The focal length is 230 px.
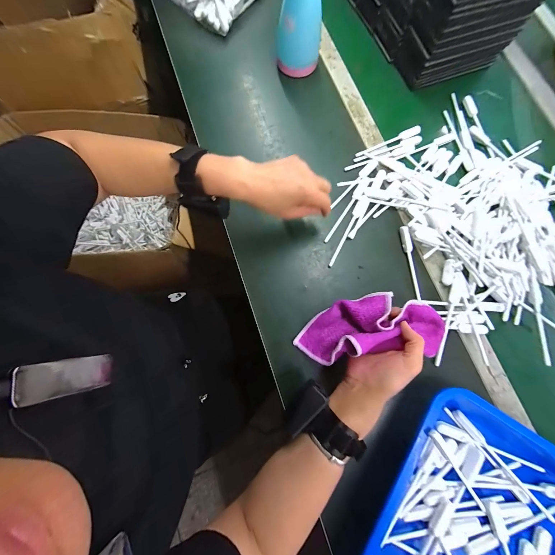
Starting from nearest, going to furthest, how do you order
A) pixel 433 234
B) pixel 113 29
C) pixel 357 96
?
pixel 433 234, pixel 357 96, pixel 113 29

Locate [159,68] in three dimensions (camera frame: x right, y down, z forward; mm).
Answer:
(-365, -645, 720)

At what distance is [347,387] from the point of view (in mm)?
303

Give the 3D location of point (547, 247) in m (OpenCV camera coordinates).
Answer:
(0.447, -0.050, 0.386)

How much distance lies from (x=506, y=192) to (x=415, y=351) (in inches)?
14.32

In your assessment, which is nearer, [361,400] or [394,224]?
[361,400]

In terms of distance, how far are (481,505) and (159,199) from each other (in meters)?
1.00

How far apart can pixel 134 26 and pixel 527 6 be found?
87.3cm

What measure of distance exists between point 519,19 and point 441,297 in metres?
0.53

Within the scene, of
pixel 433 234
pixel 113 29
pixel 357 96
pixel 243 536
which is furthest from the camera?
pixel 113 29

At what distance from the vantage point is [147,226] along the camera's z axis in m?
0.73

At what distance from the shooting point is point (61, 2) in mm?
671

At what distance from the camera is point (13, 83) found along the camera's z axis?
60.4cm

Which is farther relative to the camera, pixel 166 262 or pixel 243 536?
pixel 166 262

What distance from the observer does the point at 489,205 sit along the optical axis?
410 mm

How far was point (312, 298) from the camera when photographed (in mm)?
380

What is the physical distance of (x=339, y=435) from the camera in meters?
0.28

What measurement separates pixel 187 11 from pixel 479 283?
0.76 meters

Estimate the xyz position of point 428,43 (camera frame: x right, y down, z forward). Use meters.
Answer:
(0.265, -0.412, 0.411)

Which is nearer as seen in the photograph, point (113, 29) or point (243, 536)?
point (243, 536)

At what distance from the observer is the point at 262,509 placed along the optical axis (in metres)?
0.29

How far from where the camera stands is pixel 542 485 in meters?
0.31

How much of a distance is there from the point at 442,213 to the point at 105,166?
50.0 centimetres
